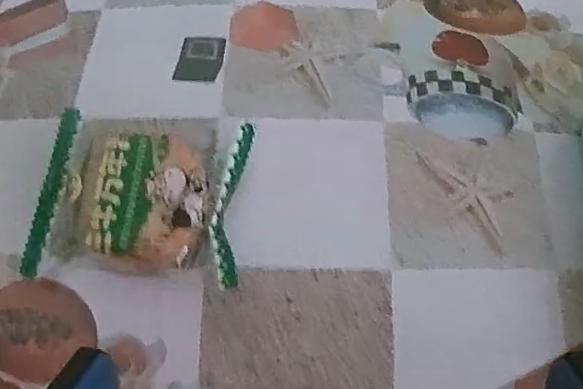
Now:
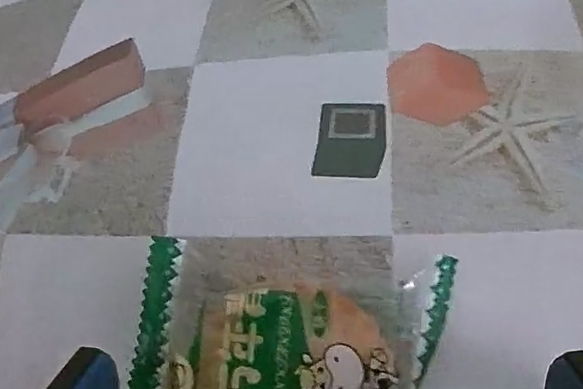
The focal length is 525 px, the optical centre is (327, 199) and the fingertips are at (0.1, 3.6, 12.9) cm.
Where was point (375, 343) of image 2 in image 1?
[194, 164]
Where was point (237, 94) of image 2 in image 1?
[129, 29]
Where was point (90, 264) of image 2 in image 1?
[17, 137]
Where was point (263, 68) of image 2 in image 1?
[149, 13]
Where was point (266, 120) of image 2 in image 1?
[146, 46]
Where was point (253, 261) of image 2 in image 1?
[128, 131]
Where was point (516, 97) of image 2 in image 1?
[316, 36]
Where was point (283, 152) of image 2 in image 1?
[155, 65]
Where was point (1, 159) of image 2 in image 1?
out of view
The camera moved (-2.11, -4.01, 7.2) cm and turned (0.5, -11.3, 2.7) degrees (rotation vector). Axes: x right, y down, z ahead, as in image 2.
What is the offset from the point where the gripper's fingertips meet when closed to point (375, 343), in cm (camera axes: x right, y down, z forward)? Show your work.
In image 1: (194, 164)
Lens distortion: small
With the camera's turn undone = (194, 164) rotated by (-0.5, 11.3, -2.7) degrees = (299, 173)
Parallax in y = 173 - 343 = -170 px
Pixels from centre = 173 - 199 = -26 px
Depth = (focal length × move down - pixels from centre × move ahead) / parallax = (525 × (-4.01) - (-26) × 7.2) / (-170) = (-2105.25 - (-187.2)) / (-170) = -1918.05 / (-170) = 11.3 cm
Right of the camera = (x - centre x) × depth / focal length = (375 - 327) × 11.3 / 525 = 1.0 cm
Down from the camera = (y - centre y) × depth / focal length = (343 - 199) × 11.3 / 525 = 3.1 cm
Offset = (right, down, depth) - fingertips = (1.0, 3.1, 11.3) - (0.1, 3.6, 12.9) = (0.9, -0.5, -1.6) cm
Would the fingertips close on that exact spot? yes
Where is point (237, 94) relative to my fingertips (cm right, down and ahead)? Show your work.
In image 1: (129, 29)
Lens distortion: too large to triangulate
Depth ≈ 16.8 cm
Right of the camera ≈ -3.0 cm
Down from the camera ≈ -3.5 cm
Offset = (right, down, depth) - fingertips = (-3.0, -3.5, 16.8) - (0.1, 3.6, 12.9) = (-3.1, -7.1, 3.9) cm
Would the fingertips close on that exact spot? no
